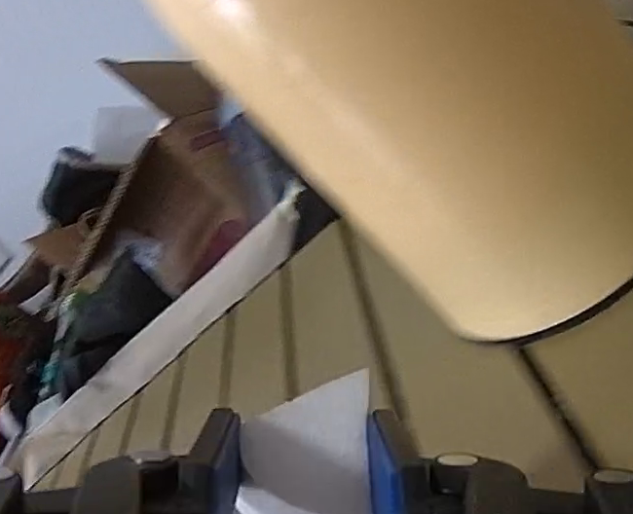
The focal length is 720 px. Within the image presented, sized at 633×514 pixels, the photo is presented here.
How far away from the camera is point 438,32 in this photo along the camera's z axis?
0.21m

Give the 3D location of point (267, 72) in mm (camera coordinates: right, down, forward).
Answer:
(-16, -62, 237)

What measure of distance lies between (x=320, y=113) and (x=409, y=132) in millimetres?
31

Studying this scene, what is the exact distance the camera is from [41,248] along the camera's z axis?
870mm

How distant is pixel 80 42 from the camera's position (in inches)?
41.31

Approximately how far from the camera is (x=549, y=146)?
0.740ft

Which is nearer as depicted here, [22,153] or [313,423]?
[313,423]

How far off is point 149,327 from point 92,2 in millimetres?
630

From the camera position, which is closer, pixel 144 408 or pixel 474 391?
pixel 474 391

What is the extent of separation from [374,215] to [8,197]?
102.0 centimetres

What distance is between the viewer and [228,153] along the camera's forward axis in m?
0.76

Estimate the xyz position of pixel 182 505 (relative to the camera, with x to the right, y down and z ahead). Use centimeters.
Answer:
(-1.9, 3.5, 9.6)

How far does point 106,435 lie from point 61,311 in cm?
29.4

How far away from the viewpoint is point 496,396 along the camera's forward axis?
0.842ft

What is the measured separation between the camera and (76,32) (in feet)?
3.42

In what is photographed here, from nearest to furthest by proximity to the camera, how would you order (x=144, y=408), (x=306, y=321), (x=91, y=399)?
1. (x=306, y=321)
2. (x=144, y=408)
3. (x=91, y=399)

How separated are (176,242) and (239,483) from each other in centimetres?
62.7

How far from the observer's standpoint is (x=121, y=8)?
1.03m

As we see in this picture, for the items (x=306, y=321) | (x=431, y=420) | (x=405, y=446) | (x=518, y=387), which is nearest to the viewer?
(x=405, y=446)

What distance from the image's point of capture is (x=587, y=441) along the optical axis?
0.21m

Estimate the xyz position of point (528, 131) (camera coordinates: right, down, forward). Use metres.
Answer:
(0.068, -0.040, 0.224)

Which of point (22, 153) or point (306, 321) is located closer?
point (306, 321)

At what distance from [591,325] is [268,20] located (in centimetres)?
15.2
